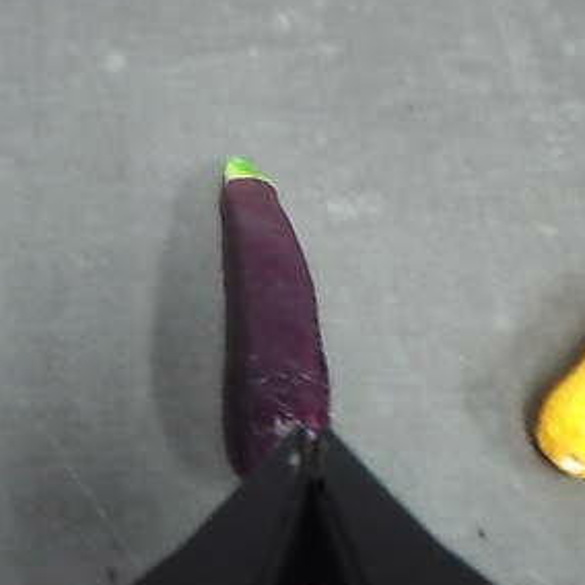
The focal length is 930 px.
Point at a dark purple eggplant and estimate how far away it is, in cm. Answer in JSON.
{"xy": [279, 392], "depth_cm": 35.4}
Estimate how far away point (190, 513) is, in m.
0.36
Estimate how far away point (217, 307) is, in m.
0.41
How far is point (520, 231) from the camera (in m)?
0.48
